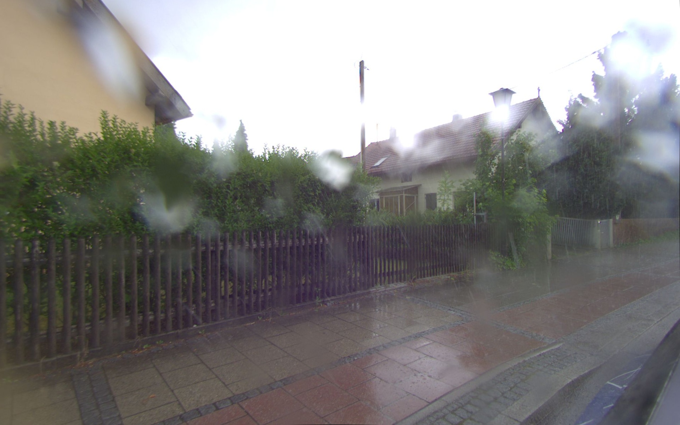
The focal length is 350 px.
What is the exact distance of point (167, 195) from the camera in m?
4.16

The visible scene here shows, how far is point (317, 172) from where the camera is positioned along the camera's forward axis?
17.8ft

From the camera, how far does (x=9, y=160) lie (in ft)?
9.36

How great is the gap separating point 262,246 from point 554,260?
29.9 ft

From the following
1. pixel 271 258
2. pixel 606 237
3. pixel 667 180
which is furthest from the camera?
pixel 667 180

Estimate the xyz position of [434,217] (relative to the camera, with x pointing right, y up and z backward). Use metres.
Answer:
(2.83, -0.24, -10.08)

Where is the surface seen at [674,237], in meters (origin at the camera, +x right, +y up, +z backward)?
(16.30, -1.36, -16.89)

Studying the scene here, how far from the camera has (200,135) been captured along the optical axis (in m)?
4.26

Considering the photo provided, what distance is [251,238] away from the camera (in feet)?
14.1

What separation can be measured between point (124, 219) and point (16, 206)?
829 mm

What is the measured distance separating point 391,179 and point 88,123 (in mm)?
17507

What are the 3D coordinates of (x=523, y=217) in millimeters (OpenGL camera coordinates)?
(4559, -213, -8538)

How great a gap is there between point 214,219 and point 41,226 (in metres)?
1.63

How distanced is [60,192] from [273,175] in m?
2.31

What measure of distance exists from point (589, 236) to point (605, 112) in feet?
34.3

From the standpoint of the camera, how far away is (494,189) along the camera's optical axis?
9384 millimetres

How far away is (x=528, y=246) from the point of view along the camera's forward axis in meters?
8.85

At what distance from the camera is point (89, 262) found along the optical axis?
3.64 metres

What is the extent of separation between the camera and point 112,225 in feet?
11.6

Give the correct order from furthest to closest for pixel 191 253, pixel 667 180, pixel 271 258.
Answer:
1. pixel 667 180
2. pixel 271 258
3. pixel 191 253

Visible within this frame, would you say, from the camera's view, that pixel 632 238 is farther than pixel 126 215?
Yes

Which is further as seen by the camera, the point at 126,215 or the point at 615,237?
the point at 615,237

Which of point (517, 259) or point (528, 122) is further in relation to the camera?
point (528, 122)
